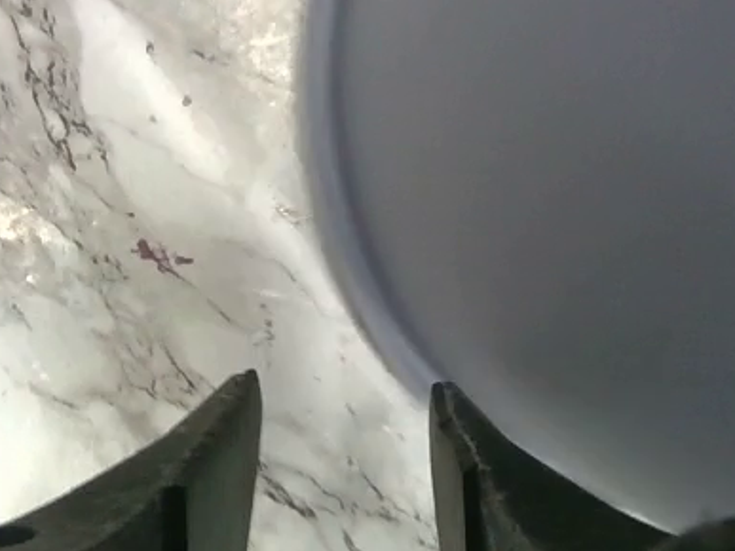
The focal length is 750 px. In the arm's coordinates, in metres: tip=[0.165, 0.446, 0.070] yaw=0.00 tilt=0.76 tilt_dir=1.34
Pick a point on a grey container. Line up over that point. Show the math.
Grey container: pixel (639, 107)
Spot straight below the gripper: (309, 348)
Gap right in the image ≈ 0.082 m
Gap up in the image ≈ 0.061 m
Image right, in the arm's axes = (cos(yaw), sin(yaw)) = (cos(0.00), sin(0.00)) = (1.000, 0.000)
Image up, in the arm's axes = (-sin(yaw), cos(yaw)) = (0.000, 1.000)
Move = gap right × image right + gap up × image up = 0.082 × (1.000, 0.000) + 0.061 × (0.000, 1.000) = (0.082, 0.061) m
Goal = tip + move = (0.165, 0.446) + (0.082, 0.061) = (0.247, 0.507) m
Distance to move = √(0.082² + 0.061²) = 0.102 m
Already lined up (within 0.02 m)? 0.102 ≥ 0.02, so no
